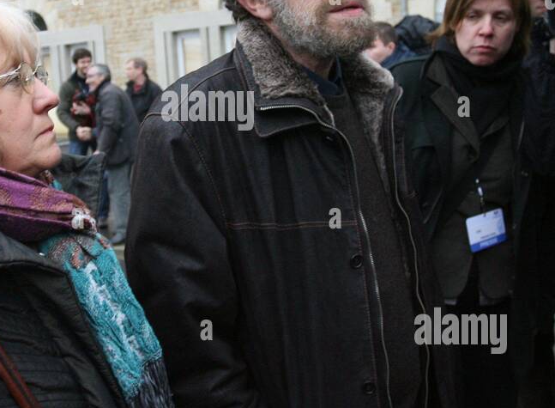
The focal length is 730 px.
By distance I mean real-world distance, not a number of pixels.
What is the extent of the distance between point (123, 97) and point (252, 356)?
6680mm

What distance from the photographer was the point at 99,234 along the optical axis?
157 cm

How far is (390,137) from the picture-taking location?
6.62ft

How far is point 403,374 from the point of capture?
1.90 meters

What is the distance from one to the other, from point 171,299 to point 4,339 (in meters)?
0.46

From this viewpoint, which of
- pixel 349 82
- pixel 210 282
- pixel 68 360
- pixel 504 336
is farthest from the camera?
pixel 504 336

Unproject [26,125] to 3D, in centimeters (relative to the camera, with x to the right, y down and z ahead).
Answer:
(-50, -16, 143)

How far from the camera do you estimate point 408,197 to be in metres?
2.01

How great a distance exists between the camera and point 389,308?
74.9 inches

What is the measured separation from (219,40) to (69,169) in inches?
470

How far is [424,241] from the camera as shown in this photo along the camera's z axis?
2.06 m

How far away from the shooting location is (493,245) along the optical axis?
2.66 meters

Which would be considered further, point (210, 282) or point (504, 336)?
point (504, 336)

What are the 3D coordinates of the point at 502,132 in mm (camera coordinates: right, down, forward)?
(805, -260, 2724)

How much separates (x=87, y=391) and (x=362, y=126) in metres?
1.07

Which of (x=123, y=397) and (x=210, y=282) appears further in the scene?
(x=210, y=282)

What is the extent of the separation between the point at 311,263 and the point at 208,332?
0.30 metres

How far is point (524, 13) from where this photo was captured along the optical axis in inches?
107

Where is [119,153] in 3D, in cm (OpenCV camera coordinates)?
(-174, -56, 798)

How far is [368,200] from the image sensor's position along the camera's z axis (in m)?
1.94

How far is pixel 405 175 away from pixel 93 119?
6903mm

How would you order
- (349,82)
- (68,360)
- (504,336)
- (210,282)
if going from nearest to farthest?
(68,360) → (210,282) → (349,82) → (504,336)

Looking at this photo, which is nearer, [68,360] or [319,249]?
[68,360]
